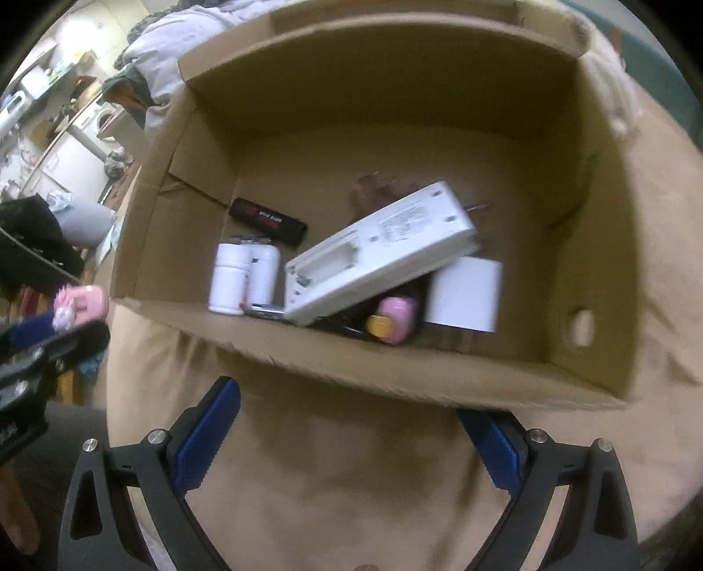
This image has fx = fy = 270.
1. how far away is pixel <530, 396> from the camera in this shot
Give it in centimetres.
7.4 centimetres
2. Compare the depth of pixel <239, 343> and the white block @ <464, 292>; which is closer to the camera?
Pixel <239, 343>
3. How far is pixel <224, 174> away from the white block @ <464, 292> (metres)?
0.221 metres
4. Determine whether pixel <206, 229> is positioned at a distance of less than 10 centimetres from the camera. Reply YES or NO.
NO
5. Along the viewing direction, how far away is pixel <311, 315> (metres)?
0.164 metres
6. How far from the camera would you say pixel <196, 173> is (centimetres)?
17.7 centimetres
